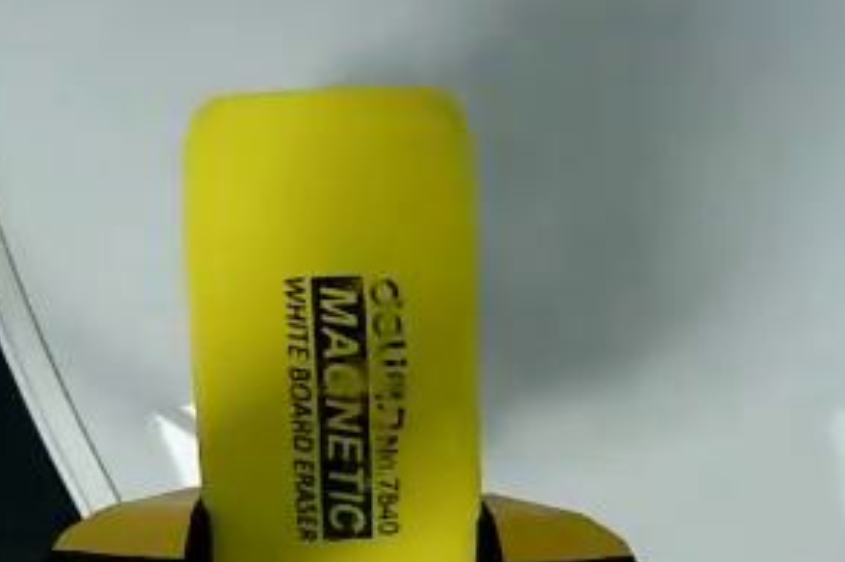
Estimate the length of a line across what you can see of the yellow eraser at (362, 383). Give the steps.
Physical size ≈ 4.2 cm
Opposite edges: (196, 388), (473, 380)
Size in the image = sqrt((473 - 196)^2 + (388 - 380)^2) = 277 px
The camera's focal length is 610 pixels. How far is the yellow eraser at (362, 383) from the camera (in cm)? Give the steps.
Depth = focal length * physical size / size in the image = 610 * 4.2 / 277 = 9.2 cm
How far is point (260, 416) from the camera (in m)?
0.088
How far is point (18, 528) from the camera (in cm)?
18.6
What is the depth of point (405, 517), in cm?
8.8
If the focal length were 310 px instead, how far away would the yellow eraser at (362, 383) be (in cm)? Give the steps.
Depth = focal length * physical size / size in the image = 310 * 4.2 / 277 = 4.7 cm
